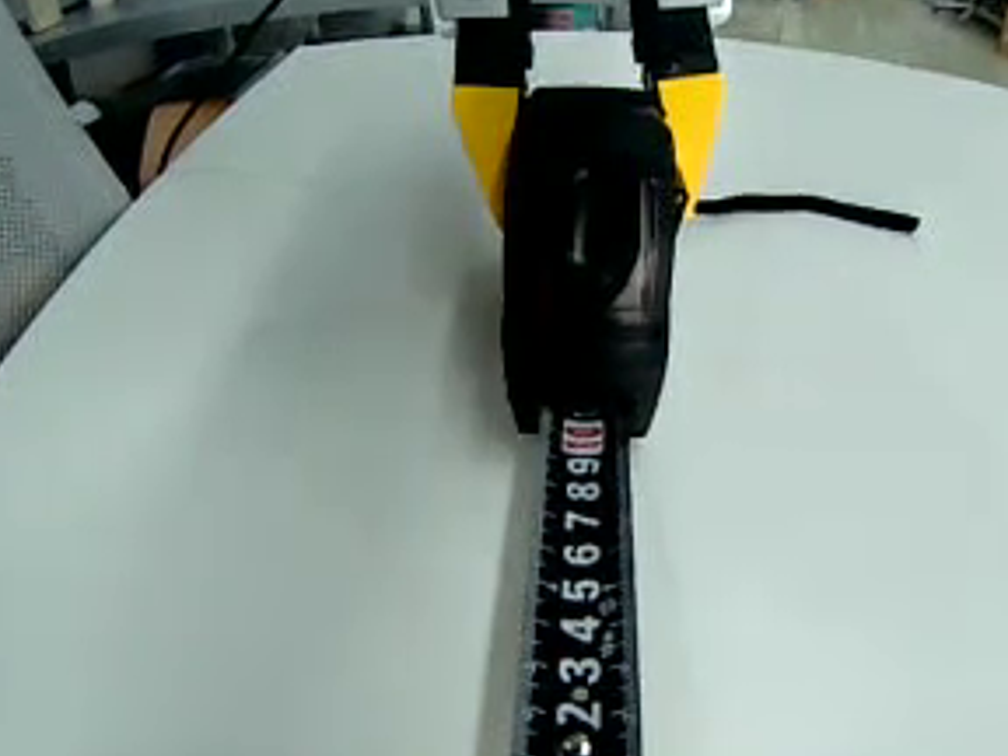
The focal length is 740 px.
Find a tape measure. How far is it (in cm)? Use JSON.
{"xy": [579, 743], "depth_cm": 12.3}
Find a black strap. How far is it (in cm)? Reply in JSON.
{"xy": [733, 201], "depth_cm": 31.2}
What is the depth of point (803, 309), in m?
0.267
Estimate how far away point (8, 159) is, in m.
0.260
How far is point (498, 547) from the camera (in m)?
0.189
